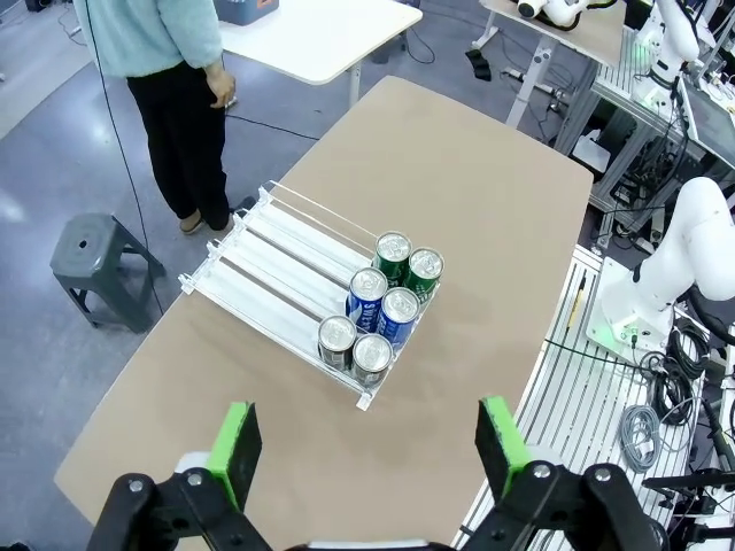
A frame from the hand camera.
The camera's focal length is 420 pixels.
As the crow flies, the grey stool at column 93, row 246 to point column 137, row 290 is 0.42 m.
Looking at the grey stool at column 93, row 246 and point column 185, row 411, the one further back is the grey stool at column 93, row 246.
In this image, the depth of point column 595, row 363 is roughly 0.83 m.
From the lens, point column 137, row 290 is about 1.61 m away.
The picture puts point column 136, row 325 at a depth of 1.48 m.
